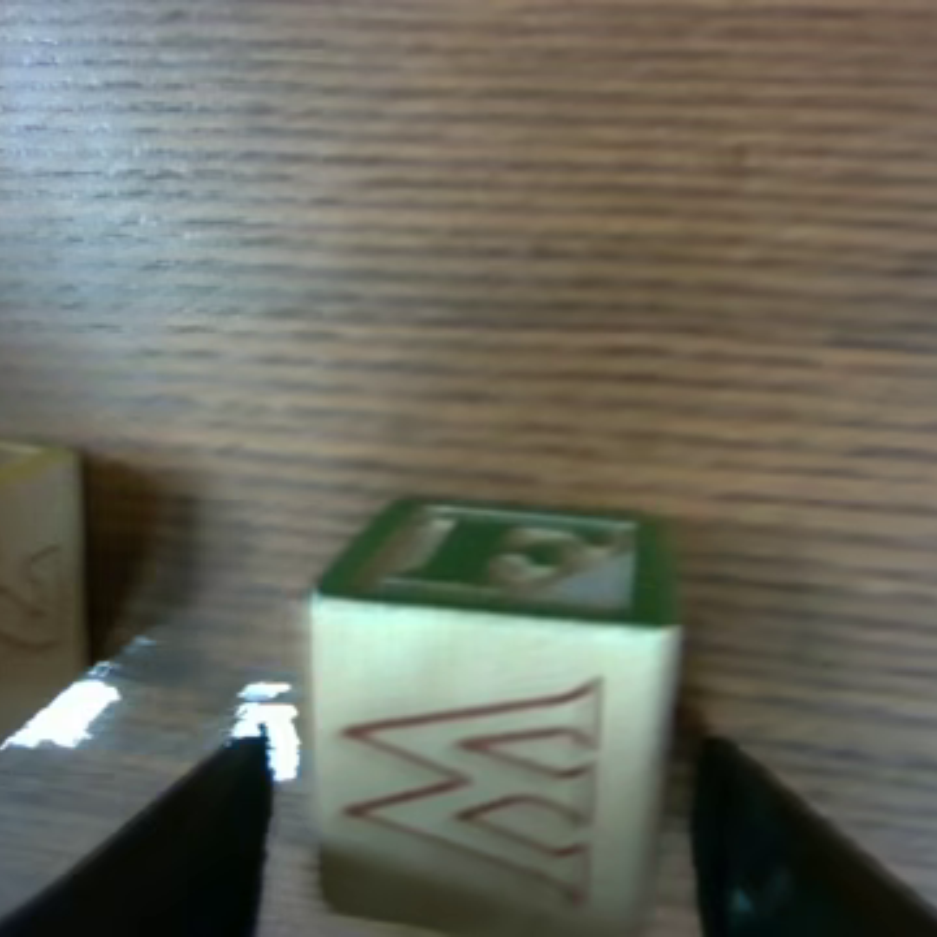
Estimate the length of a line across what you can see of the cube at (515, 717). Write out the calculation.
Physical span ≈ 2.9 cm
Edge pixels: (313, 717), (670, 717)
Apparent span = 670 - 313 = 357 px
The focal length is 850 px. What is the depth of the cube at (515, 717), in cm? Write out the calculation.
Depth = focal length · physical span / apparent span = 850 · 2.9 / 357 = 6.9 cm
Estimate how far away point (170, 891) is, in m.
0.07
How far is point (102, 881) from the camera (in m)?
0.06
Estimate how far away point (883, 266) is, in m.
0.08
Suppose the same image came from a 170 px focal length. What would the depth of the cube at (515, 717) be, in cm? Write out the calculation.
Depth = focal length · physical span / apparent span = 170 · 2.9 / 357 = 1.4 cm
